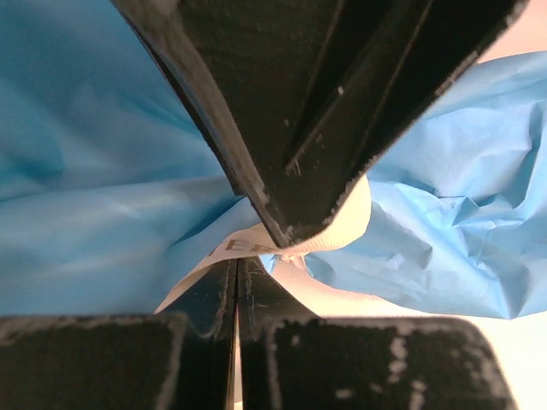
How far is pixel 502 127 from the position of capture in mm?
177

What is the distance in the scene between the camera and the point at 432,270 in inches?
6.36

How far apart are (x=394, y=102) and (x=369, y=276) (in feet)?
0.359

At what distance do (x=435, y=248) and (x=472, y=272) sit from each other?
0.93 inches

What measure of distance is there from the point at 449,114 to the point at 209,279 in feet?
0.452

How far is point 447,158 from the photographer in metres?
0.173

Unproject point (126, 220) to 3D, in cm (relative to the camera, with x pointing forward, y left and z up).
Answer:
(14.8, 6.1, -0.7)

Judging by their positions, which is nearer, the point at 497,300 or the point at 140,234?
the point at 140,234

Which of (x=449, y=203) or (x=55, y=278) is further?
(x=449, y=203)

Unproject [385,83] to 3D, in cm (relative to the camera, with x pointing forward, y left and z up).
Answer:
(6.9, -2.0, 2.2)

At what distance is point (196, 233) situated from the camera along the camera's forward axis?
0.152 meters

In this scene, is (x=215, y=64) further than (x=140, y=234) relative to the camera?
No

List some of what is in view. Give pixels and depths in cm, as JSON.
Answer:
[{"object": "light blue wrapping paper", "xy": [49, 213], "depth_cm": 14.3}]

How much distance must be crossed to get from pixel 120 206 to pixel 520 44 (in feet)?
0.812

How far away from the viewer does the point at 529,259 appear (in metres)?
0.171

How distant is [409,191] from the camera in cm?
16.4

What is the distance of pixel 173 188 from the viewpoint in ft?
0.494

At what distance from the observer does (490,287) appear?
17.0 centimetres
